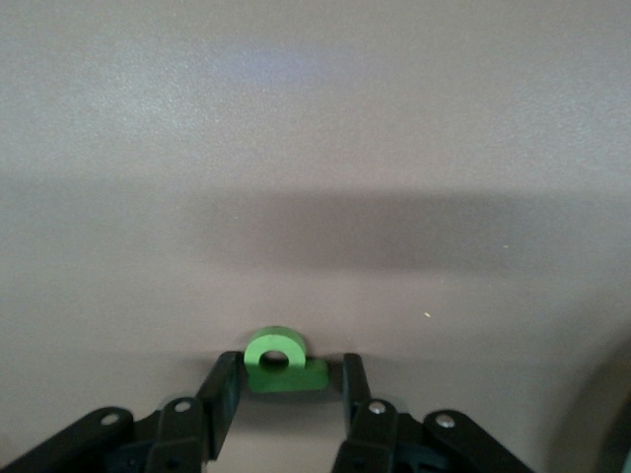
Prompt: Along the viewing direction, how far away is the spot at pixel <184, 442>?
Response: around 3.7 inches

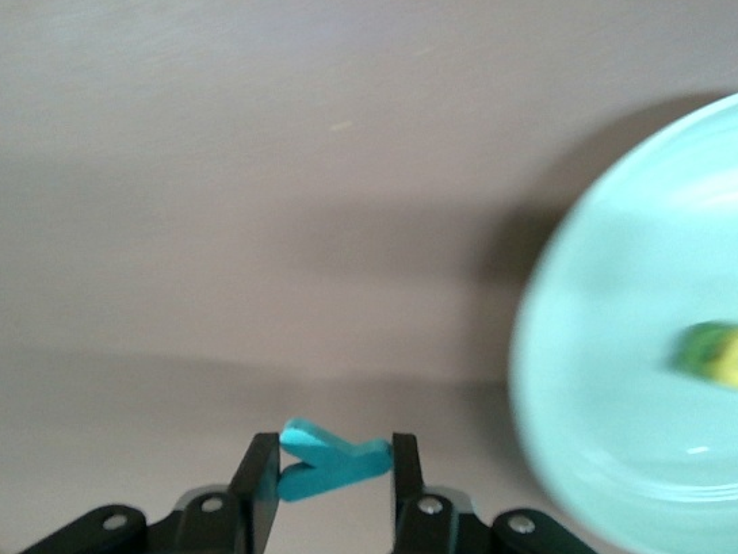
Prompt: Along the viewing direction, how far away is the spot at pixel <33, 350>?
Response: around 8.7 inches

